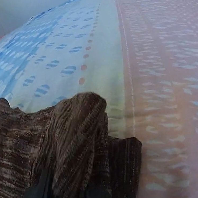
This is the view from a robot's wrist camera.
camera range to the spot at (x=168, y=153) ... 5.0 inches.
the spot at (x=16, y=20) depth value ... 75.8 inches.
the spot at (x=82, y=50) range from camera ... 12.5 inches.
